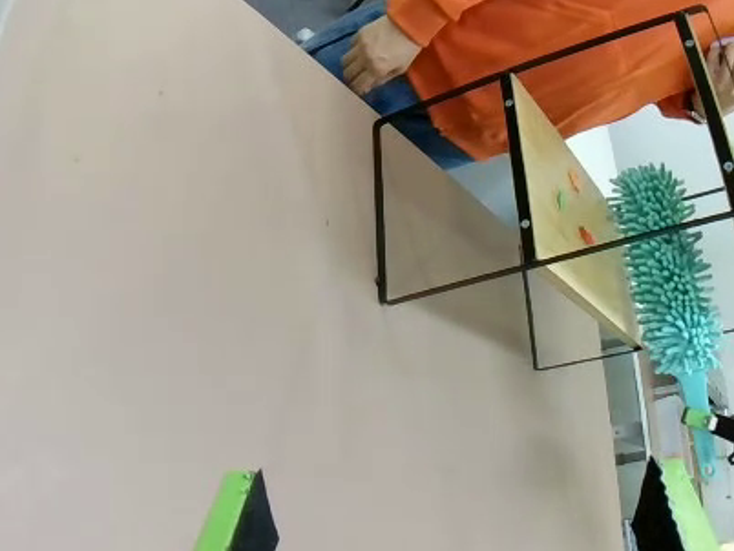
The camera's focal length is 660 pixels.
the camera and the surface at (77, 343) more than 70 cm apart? no
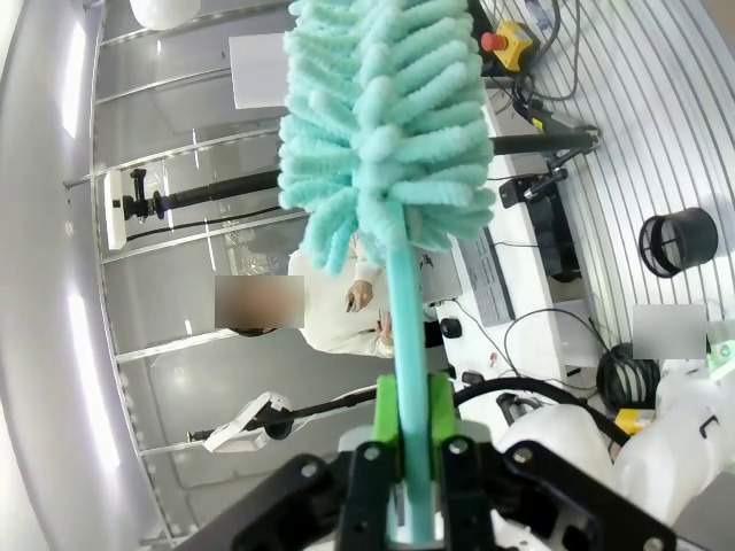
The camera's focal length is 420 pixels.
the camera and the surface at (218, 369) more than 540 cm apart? no
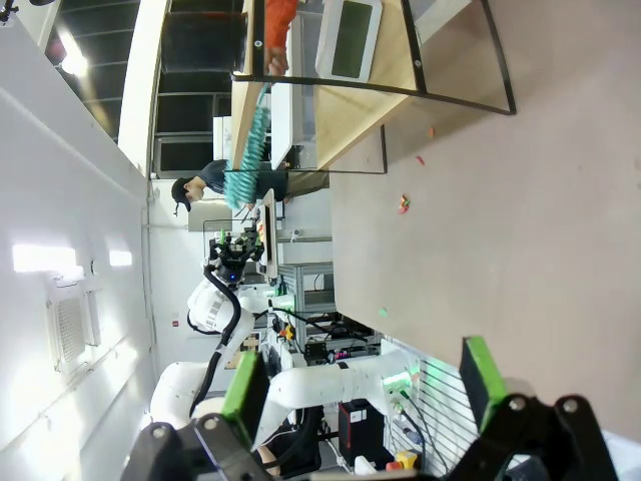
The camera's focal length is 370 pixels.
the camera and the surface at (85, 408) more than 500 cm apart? no
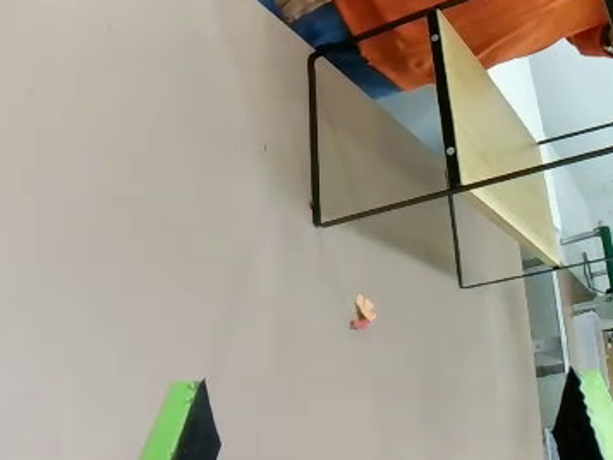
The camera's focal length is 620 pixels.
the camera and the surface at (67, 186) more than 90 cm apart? no
